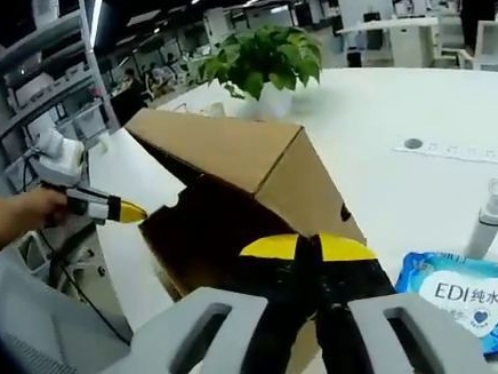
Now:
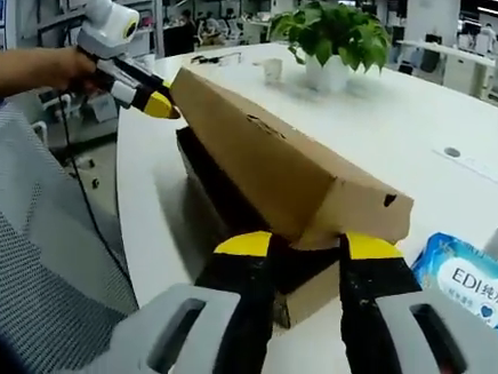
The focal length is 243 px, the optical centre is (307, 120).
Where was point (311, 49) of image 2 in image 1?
[242, 86]
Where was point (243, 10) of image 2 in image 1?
[183, 50]
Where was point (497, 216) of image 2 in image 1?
[477, 198]
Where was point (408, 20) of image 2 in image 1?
[341, 7]
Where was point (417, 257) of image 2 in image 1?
[397, 281]
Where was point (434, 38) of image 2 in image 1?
[372, 15]
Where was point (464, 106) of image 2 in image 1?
[415, 83]
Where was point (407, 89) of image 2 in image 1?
[352, 87]
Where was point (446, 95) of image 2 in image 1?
[394, 77]
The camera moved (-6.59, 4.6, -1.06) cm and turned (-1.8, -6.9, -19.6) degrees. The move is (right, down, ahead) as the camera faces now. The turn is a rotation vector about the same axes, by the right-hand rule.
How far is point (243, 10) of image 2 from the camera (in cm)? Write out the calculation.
In image 1: (183, 50)
Lens distortion: too large to triangulate
Depth: about 599.7 cm
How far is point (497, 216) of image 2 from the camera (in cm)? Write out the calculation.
In image 1: (477, 198)
Lens distortion: too large to triangulate
Depth: about 28.0 cm
